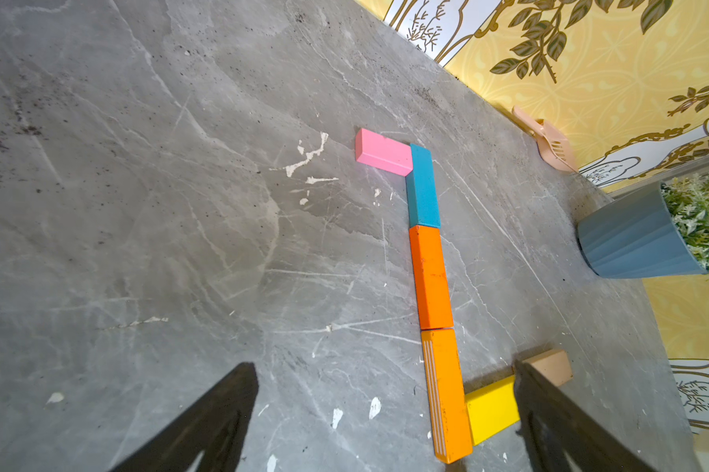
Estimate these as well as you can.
Which gripper-frame move puts the fingers right at the pink block at pixel (379, 151)? Give it in millimetres. Reply in plain English.
1 mm to the left, 34 mm up and 201 mm forward in the hand's frame.
from the fingertips, is the blue block at pixel (421, 184) under 90 mm away
Nope
How far are the tips of the gripper jaws from the orange block at pixel (431, 289)? Give it in millimetres. Reply in plain English.
That's about 151 mm.
